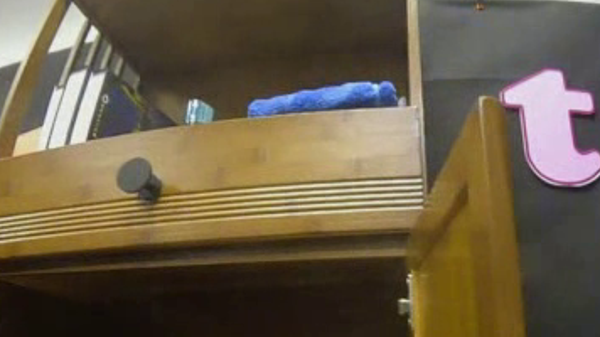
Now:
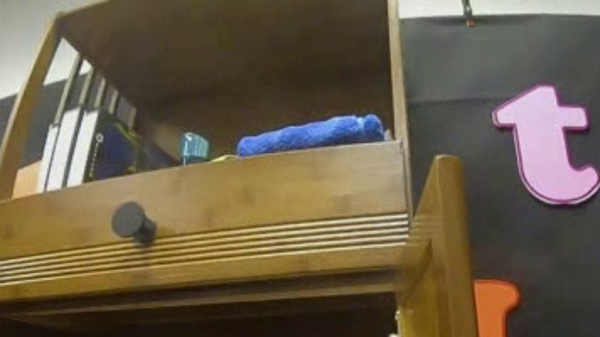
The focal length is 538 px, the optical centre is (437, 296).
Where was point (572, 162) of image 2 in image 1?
[577, 146]
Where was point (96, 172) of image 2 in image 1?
[101, 132]
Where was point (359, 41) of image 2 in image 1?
[373, 13]
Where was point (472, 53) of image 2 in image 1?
[481, 35]
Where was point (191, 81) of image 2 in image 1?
[197, 51]
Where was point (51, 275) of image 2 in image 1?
[50, 232]
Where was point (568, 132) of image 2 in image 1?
[574, 116]
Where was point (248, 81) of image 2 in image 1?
[256, 53]
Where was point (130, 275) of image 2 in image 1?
[133, 233]
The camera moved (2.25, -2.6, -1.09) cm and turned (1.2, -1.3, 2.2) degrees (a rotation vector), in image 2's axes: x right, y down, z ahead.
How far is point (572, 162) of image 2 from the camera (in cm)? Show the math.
Match in image 1: (577, 146)
Lens distortion: too large to triangulate
Estimated depth ≈ 106.2 cm
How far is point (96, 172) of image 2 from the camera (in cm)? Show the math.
Match in image 1: (101, 132)
Lens distortion: too large to triangulate
Estimated depth ≈ 64.5 cm
